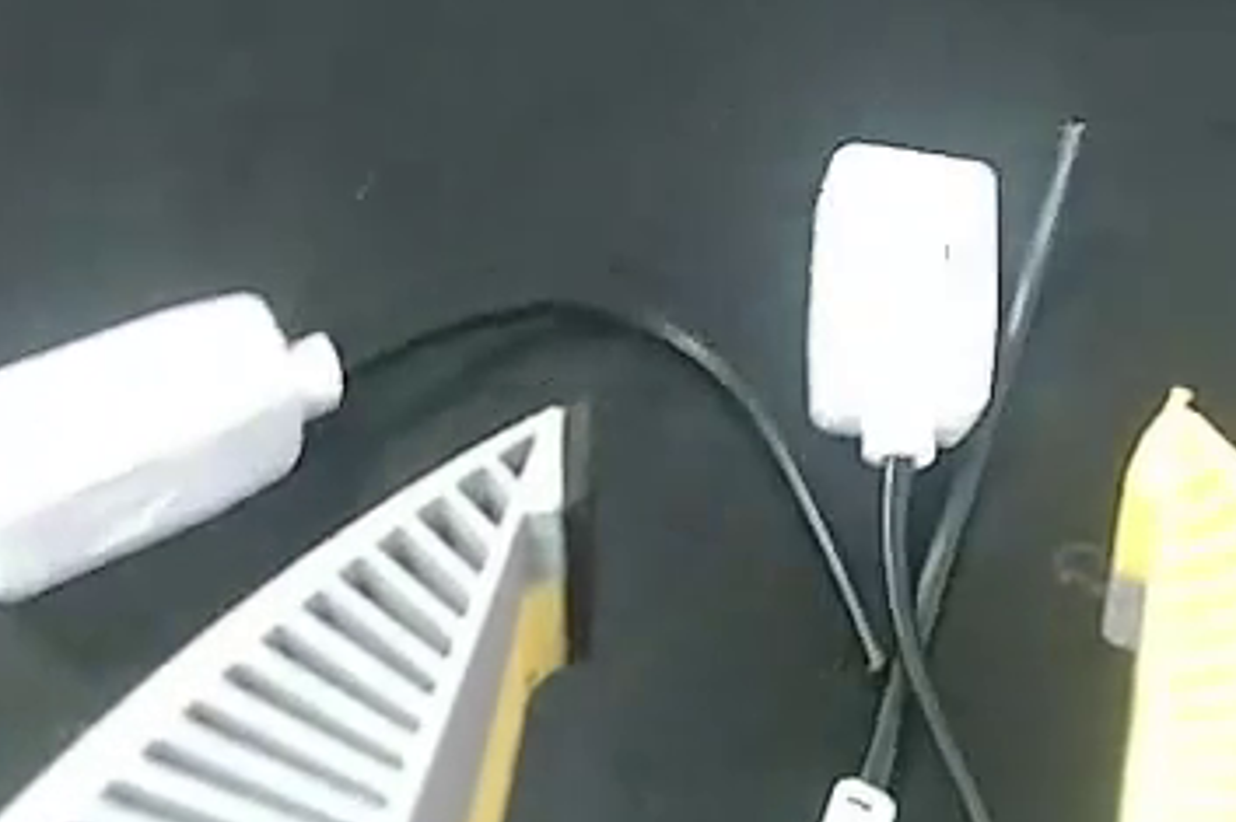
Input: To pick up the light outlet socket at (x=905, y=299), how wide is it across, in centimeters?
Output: I'd say 3.3 cm.
